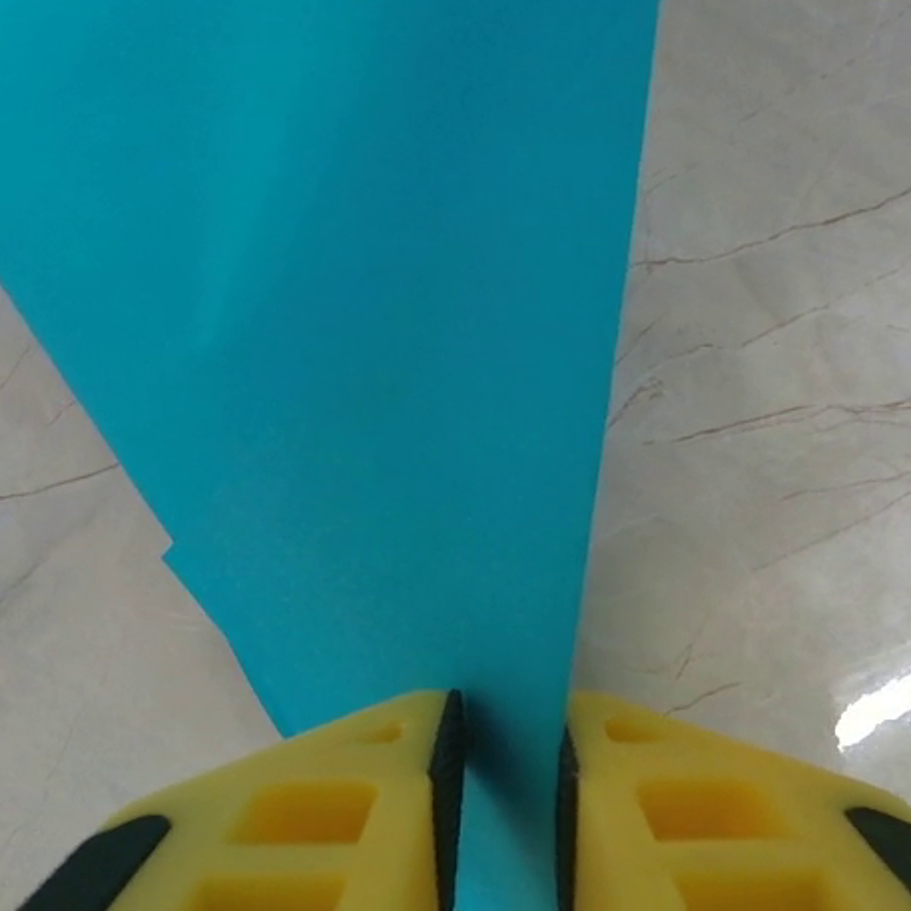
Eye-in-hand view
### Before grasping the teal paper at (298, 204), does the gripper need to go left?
yep

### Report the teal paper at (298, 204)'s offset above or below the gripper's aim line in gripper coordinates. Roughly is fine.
up: 53 mm

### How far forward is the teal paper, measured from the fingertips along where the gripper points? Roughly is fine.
about 47 mm

